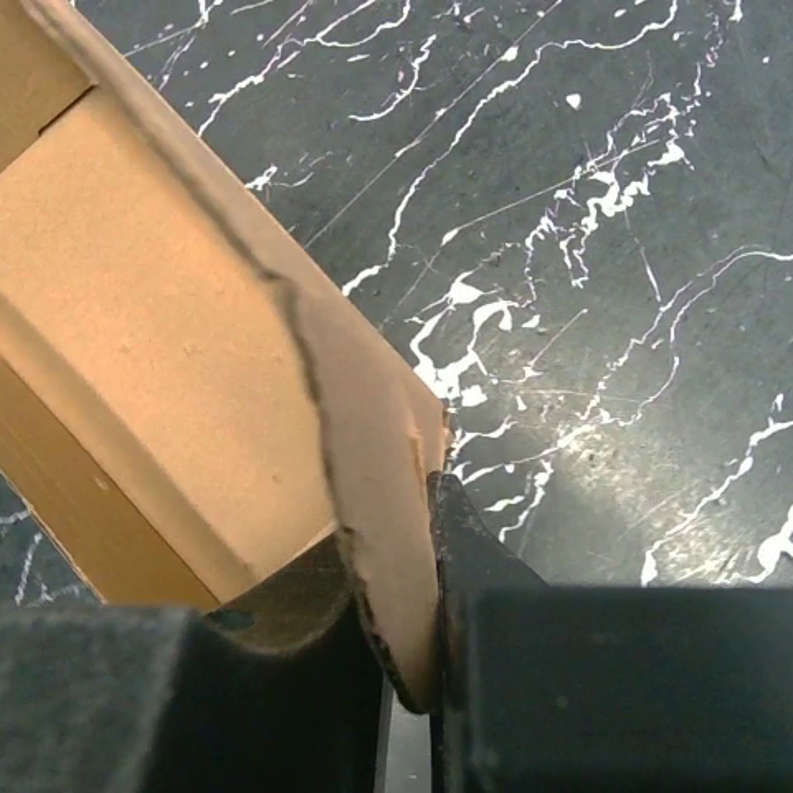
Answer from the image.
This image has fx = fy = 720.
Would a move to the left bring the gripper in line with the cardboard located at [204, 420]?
yes
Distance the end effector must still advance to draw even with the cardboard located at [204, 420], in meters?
About 0.04 meters along the axis.
